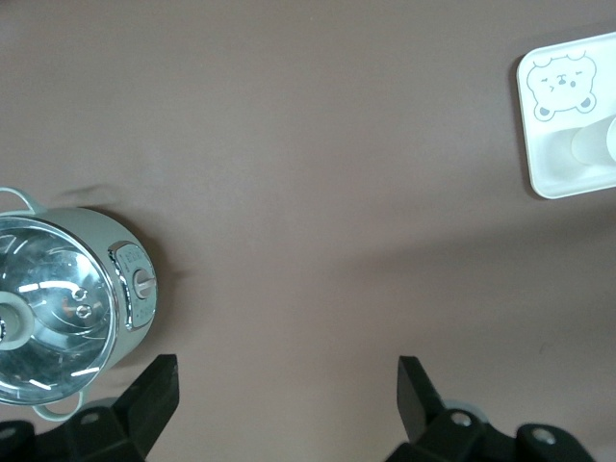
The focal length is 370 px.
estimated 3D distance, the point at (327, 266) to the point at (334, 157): 168 mm
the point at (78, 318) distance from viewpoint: 533 mm
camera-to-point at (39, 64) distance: 552 mm
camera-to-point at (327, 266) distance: 586 mm
